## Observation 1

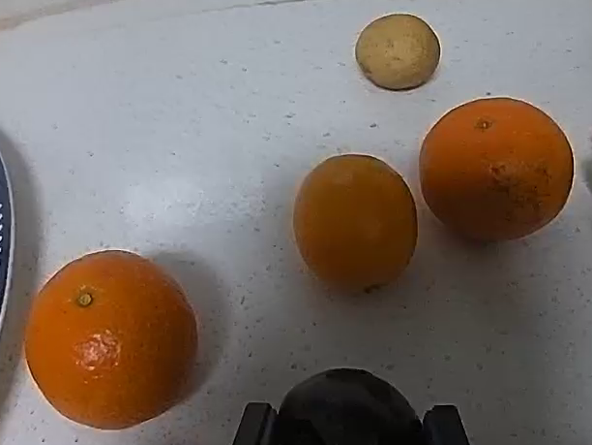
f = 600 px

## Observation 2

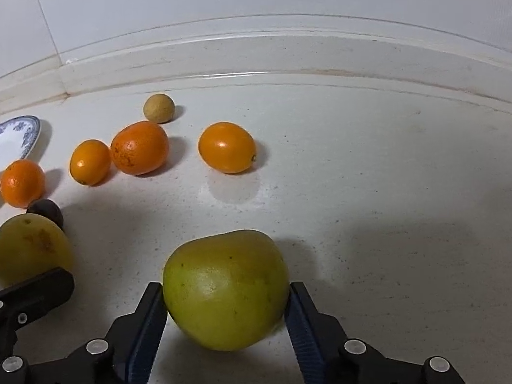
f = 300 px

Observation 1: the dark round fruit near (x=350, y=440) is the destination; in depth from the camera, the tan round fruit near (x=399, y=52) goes closer
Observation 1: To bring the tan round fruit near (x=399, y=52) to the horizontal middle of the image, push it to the left.
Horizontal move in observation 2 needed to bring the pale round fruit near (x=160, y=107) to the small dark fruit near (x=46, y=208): left.
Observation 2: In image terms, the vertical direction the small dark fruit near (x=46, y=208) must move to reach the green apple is down.
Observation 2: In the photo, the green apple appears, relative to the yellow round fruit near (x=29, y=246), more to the right.
